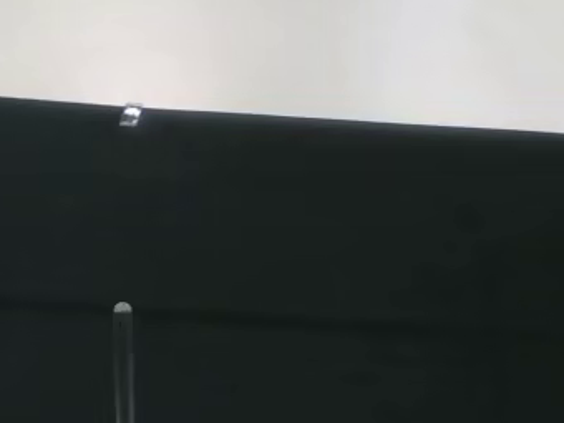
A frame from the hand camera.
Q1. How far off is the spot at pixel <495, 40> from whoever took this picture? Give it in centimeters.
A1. 316.1 cm

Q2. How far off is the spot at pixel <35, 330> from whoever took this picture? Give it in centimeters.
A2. 79.8 cm

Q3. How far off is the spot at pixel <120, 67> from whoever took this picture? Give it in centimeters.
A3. 285.1 cm

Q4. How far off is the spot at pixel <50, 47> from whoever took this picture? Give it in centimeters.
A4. 291.0 cm

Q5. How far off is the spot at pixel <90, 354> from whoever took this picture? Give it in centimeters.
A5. 77.9 cm

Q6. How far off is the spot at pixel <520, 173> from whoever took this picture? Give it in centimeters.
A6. 102.8 cm

